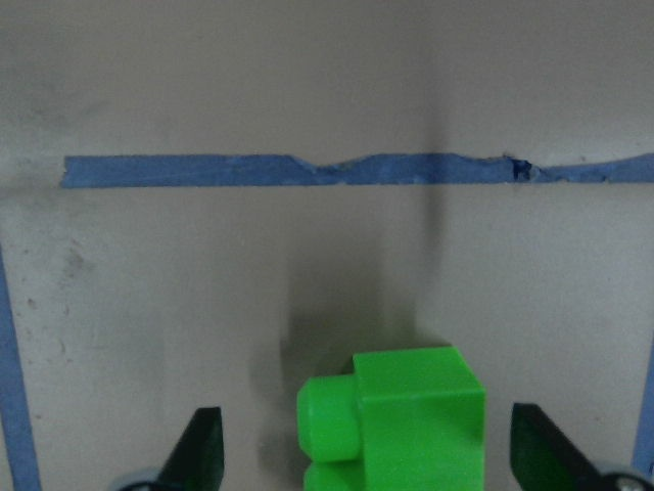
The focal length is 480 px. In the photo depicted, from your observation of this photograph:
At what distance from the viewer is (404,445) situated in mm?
144

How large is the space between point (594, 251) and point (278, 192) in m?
0.113

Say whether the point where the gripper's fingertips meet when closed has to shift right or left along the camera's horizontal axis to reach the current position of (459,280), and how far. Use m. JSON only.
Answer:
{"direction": "right", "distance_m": 0.034}

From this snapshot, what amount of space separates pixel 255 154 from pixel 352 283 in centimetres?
5.5

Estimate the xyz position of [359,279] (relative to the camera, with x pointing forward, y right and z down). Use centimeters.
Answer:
(16.6, 1.0, 1.2)

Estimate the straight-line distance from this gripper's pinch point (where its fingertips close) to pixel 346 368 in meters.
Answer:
0.019

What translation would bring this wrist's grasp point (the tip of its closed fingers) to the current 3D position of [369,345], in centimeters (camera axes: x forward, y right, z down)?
(1.2, 0.3, -2.2)

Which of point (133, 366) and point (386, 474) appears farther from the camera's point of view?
point (133, 366)

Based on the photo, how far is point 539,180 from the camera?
0.529 ft

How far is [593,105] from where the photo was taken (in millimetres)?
157

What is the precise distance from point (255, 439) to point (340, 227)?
86mm

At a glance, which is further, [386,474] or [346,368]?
[346,368]

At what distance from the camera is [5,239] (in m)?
0.156

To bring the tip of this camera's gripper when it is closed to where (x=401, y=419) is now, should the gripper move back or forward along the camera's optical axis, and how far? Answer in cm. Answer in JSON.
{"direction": "back", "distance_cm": 1.8}

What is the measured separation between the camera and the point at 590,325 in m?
0.175

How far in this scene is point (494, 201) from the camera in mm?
162

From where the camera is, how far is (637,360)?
0.589ft

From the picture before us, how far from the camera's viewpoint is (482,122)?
0.156 m

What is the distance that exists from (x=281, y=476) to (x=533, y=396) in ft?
0.331

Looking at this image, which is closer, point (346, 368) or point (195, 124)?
point (195, 124)

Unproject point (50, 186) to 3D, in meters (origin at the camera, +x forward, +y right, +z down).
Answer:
(0.153, -0.090, -0.019)

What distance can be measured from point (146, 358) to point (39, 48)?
0.346ft

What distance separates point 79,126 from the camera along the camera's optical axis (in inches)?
5.87

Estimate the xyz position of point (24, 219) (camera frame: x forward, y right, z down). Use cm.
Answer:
(15.5, -10.0, -0.9)

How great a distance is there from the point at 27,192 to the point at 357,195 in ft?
0.351
